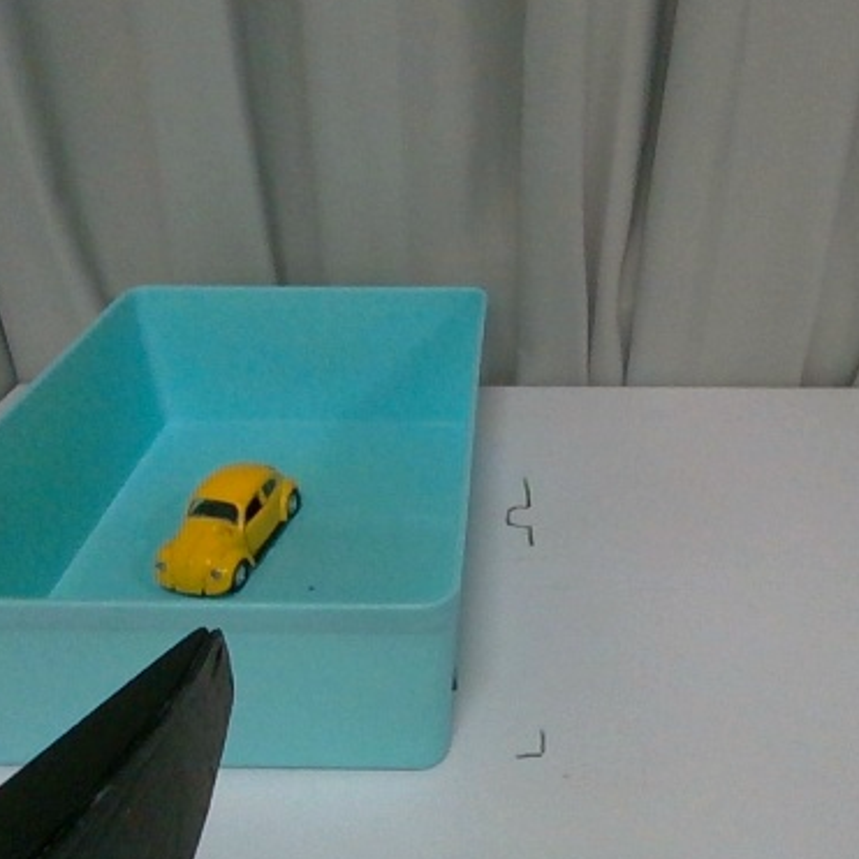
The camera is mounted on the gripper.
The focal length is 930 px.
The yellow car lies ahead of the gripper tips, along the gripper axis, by 322 mm.
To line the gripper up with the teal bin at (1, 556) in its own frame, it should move 252 mm to the left and 201 mm down.
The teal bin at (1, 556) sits 427 mm from the gripper's fingertips.
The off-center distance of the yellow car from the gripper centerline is 146 mm to the left.
